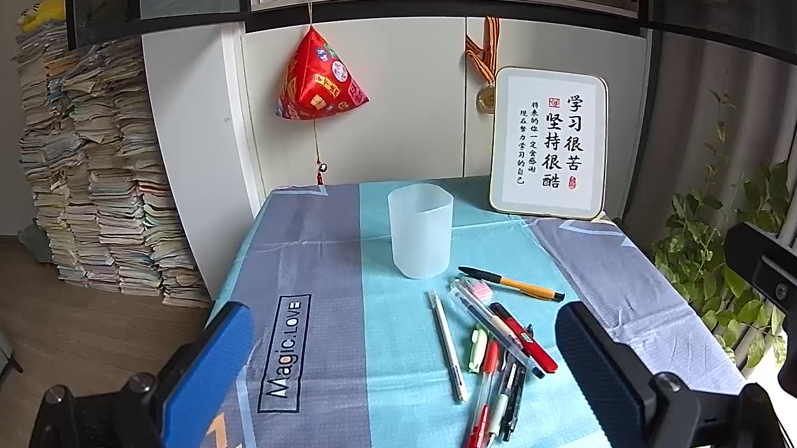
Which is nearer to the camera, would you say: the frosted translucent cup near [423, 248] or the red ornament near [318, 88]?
The closer one is the frosted translucent cup.
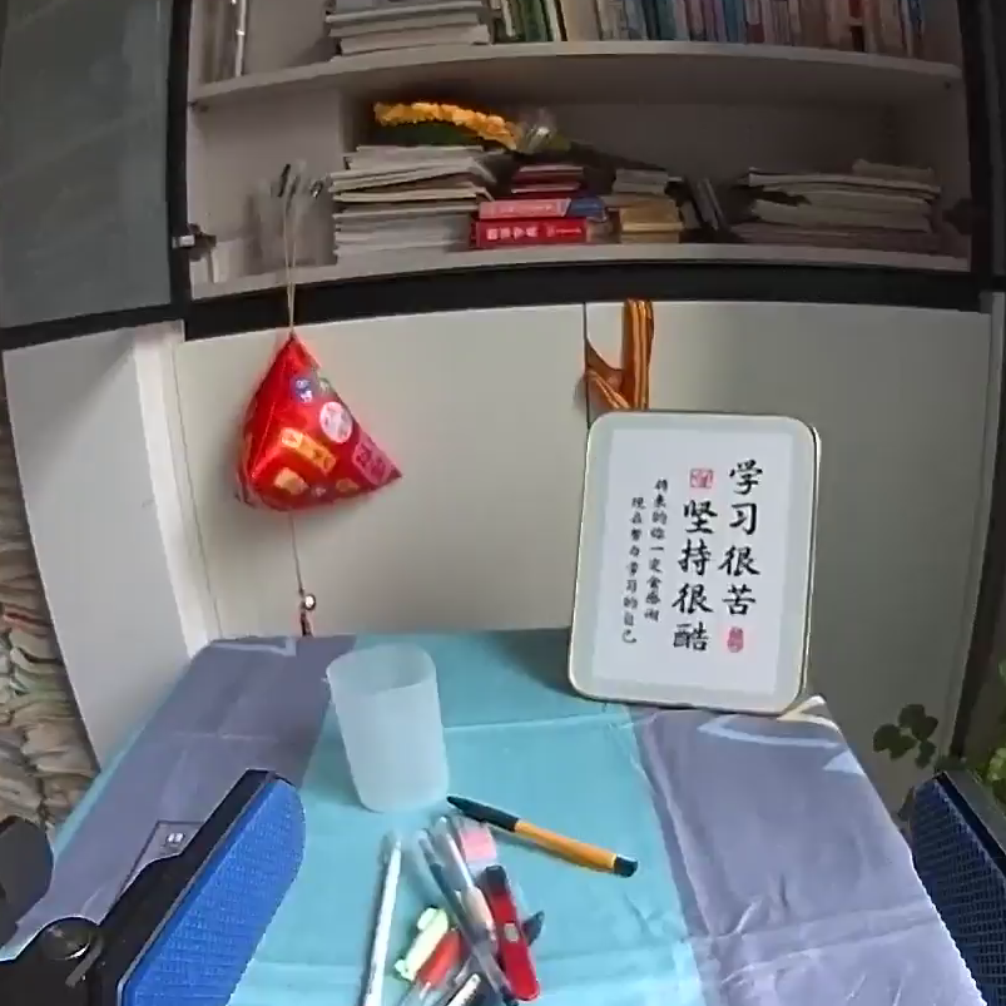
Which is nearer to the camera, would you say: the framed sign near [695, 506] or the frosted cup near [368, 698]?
The closer one is the frosted cup.
